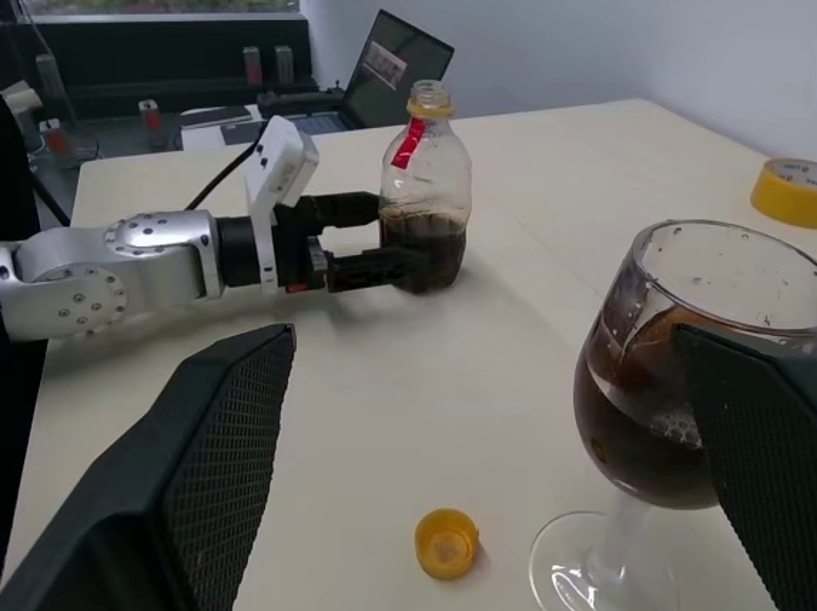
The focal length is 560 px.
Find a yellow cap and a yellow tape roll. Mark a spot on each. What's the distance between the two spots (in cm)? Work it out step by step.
Yellow cap: at (444, 533), depth ~ 28.0 cm
Yellow tape roll: at (806, 194), depth ~ 56.6 cm
Difference in the image plane ~ 43.6 cm
Depth difference = 56.6 - 28.0 = 28.6 cm
Total distance = sqrt(difference in the image plane**2 + depth difference**2) = sqrt(43.6**2 + 28.6**2) = 52.1 cm
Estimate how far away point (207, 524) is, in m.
0.065
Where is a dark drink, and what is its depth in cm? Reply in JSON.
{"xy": [435, 234], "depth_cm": 42.5}
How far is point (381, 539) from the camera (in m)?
0.290
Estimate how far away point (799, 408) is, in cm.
6.9
